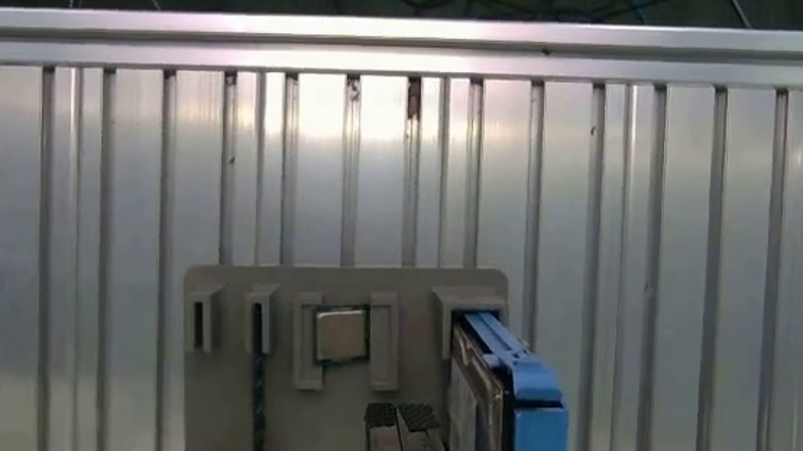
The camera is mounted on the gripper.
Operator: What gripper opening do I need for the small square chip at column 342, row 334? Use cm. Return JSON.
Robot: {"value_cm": 3.2}
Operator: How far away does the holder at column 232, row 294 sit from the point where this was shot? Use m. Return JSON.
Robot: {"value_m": 0.367}
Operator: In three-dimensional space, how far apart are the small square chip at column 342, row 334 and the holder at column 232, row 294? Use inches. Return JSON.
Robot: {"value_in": 3.0}
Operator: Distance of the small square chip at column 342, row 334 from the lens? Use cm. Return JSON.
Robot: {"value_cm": 35.8}
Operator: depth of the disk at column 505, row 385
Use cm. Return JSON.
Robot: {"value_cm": 22.6}
